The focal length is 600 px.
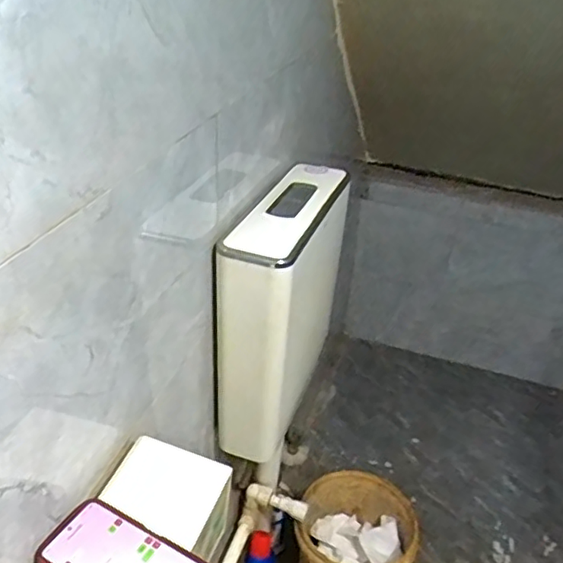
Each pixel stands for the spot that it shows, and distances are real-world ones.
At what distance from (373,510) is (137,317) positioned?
39.20 inches

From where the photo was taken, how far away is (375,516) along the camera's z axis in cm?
141.9

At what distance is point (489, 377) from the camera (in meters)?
2.187

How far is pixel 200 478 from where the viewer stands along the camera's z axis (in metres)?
0.653

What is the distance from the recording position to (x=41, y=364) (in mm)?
492

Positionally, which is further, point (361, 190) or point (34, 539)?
point (361, 190)

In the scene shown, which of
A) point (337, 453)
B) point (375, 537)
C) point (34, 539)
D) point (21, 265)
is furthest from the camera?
point (337, 453)

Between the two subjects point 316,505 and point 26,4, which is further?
point 316,505

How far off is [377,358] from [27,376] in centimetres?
181.5

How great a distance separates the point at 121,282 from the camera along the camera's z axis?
1.954 feet

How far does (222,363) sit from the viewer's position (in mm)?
901

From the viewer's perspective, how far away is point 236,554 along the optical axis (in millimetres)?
1198

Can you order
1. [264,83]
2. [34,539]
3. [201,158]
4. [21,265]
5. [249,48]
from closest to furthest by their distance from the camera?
[21,265]
[34,539]
[201,158]
[249,48]
[264,83]

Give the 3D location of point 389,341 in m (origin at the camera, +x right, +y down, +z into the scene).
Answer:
(0.398, 0.224, 2.222)

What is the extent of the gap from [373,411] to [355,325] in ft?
1.183

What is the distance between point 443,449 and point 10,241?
5.638 feet

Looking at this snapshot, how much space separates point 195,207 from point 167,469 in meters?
0.308

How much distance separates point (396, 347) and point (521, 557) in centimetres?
84.3

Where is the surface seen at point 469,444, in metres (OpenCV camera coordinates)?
(0.608, 0.528, 1.931)

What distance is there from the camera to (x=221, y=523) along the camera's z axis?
2.167ft

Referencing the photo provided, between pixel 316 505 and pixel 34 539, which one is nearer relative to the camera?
pixel 34 539

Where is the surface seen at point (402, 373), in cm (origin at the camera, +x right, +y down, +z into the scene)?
(43.3, 33.0, 215.8)

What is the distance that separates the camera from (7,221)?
42.2 cm
